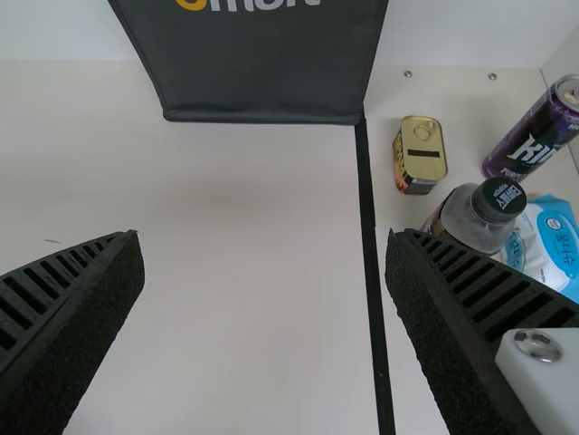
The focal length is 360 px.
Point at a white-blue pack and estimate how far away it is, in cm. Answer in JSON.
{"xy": [550, 245], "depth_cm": 41.3}
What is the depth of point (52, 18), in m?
0.527
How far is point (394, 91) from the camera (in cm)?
57.4
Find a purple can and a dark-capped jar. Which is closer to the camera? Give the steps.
Purple can: pixel (534, 136), depth ~ 41.7 cm
Dark-capped jar: pixel (479, 218), depth ~ 31.9 cm
Depths: 31.9 < 41.7
Closer to the camera: dark-capped jar
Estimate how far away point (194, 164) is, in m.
0.511
